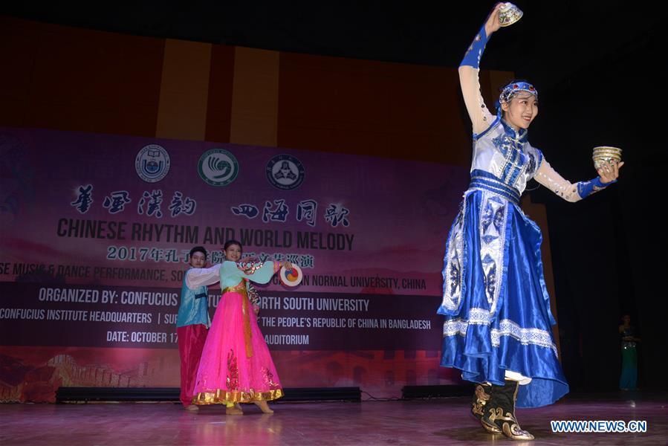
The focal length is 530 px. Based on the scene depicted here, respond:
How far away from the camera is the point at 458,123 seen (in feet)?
21.9

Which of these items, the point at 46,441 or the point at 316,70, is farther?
the point at 316,70

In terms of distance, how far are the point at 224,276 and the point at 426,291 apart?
278 cm

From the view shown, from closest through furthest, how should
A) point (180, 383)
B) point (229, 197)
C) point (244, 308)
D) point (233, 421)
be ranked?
point (233, 421), point (244, 308), point (180, 383), point (229, 197)

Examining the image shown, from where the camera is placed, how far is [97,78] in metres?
5.88

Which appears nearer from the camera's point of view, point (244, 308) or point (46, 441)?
point (46, 441)

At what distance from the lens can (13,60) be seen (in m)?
5.70

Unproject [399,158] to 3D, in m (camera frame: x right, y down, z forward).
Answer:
(0.79, -0.78, 6.39)

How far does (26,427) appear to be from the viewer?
269 cm

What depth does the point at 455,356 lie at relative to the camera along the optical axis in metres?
2.12

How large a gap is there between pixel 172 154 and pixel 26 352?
2.43 metres

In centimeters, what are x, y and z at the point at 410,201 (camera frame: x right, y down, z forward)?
(90, -25, 625)

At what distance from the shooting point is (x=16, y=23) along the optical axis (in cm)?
575

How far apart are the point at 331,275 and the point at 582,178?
11.7 ft

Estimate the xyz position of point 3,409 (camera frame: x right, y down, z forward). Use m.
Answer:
(-2.58, 1.46, 4.13)

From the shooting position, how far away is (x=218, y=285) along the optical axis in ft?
18.2

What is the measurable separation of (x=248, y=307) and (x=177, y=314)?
4.14 feet

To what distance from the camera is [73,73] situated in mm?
5828

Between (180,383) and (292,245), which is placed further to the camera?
(292,245)

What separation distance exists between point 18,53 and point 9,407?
368cm

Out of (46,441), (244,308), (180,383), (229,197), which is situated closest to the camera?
(46,441)

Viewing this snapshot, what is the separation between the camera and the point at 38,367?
16.6 feet

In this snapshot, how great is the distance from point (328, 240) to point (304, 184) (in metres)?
0.70
